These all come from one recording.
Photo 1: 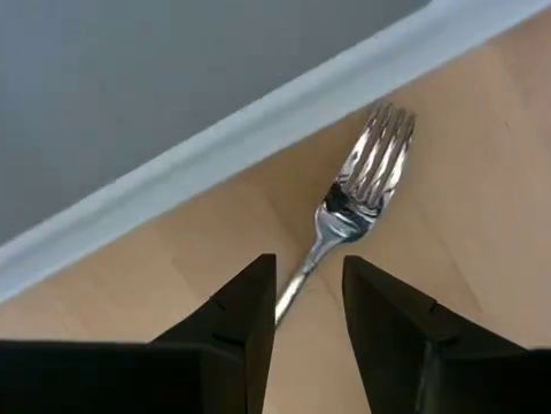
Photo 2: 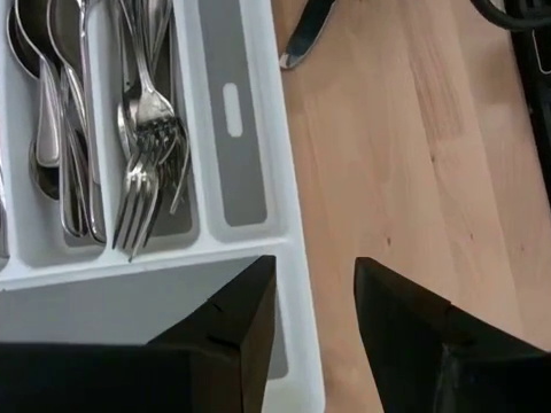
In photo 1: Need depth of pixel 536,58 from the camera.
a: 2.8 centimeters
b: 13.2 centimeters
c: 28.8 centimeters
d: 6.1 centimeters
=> b
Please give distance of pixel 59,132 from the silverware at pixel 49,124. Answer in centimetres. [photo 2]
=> 0.9 centimeters.
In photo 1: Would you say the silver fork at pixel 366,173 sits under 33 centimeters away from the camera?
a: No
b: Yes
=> b
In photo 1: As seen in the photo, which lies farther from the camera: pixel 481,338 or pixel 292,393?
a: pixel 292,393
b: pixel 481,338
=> a
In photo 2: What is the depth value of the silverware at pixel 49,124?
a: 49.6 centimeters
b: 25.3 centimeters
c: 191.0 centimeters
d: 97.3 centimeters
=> b
